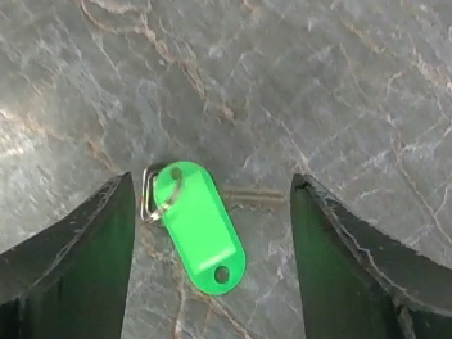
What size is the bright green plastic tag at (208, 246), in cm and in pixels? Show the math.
True span ≈ 4.9 cm
Edges: (168, 165), (231, 290)
Apparent span = √((231 - 168)² + (290 - 165)²) = 140 px
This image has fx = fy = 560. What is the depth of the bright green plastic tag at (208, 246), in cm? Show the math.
Distance from the camera = focal length × true span / apparent span = 560 × 4.9 / 140 = 19.6 cm
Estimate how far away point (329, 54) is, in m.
0.226
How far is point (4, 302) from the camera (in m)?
0.068
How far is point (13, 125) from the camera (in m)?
0.200
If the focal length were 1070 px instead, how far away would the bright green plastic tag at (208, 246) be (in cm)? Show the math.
Distance from the camera = focal length × true span / apparent span = 1070 × 4.9 / 140 = 37.5 cm
